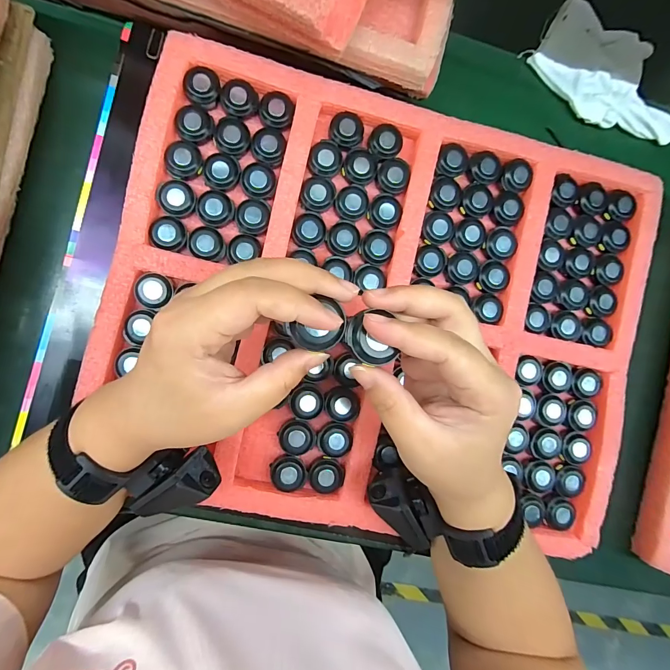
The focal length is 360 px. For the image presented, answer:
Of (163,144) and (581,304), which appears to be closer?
(163,144)

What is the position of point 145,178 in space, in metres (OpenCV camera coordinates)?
(-0.150, -0.123, 0.270)

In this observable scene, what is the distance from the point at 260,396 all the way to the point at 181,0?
305mm

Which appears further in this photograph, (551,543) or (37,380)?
(551,543)

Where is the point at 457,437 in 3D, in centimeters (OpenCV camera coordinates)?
(6.1, 5.2, 18.9)

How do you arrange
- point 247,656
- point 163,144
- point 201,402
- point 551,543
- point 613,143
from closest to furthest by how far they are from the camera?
point 201,402, point 247,656, point 163,144, point 551,543, point 613,143

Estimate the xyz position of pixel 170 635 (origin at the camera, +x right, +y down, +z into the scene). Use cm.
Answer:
(-10.1, 18.3, 21.5)

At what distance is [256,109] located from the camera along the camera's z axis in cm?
29.3

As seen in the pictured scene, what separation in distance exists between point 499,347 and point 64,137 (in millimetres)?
434

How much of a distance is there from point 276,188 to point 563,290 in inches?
10.89

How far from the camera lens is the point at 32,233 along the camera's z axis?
0.297 meters

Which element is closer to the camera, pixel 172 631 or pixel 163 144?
pixel 172 631

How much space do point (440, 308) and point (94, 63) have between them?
0.390m

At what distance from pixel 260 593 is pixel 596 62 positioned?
595mm

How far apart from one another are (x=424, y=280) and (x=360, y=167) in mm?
113

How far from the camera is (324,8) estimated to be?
0.767ft

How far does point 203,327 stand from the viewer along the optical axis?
148mm

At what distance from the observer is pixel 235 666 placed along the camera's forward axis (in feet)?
0.675

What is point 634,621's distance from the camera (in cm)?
131.1

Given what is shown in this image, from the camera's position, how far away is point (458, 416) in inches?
7.44

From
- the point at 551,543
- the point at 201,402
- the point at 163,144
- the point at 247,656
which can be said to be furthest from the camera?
the point at 551,543

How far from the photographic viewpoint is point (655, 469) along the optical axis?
39.0cm

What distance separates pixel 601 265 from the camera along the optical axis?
359 mm
